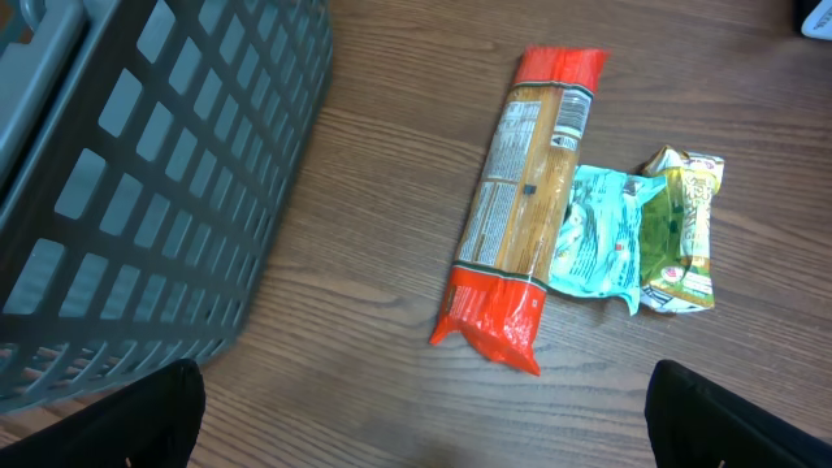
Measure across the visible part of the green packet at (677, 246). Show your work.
True size ≈ 13.2 cm
Opposite edges: (673, 313), (684, 152)
Apparent size = √((684 − 673)² + (313 − 152)²) = 161 px
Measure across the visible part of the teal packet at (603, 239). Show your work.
True size ≈ 10.9 cm
Opposite edges: (591, 297), (619, 172)
Apparent size = √((619 − 591)² + (297 − 172)²) = 128 px
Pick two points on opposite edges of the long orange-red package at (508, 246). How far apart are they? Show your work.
True size ≈ 28.4 cm
Opposite edges: (485, 355), (551, 46)
Apparent size = √((551 − 485)² + (355 − 46)²) = 316 px
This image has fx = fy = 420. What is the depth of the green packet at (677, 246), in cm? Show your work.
Distance from the camera = focal length × true size ÷ apparent size = 420 × 13.2 ÷ 161 = 34.4 cm
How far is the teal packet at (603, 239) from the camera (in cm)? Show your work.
Distance from the camera = focal length × true size ÷ apparent size = 420 × 10.9 ÷ 128 = 35.8 cm
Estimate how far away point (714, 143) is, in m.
0.398
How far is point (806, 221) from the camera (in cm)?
37.1
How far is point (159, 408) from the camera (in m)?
0.080
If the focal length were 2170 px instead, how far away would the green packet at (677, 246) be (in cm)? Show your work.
Distance from the camera = focal length × true size ÷ apparent size = 2170 × 13.2 ÷ 161 = 177.9 cm
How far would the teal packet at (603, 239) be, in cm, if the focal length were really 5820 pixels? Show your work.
Distance from the camera = focal length × true size ÷ apparent size = 5820 × 10.9 ÷ 128 = 495.6 cm
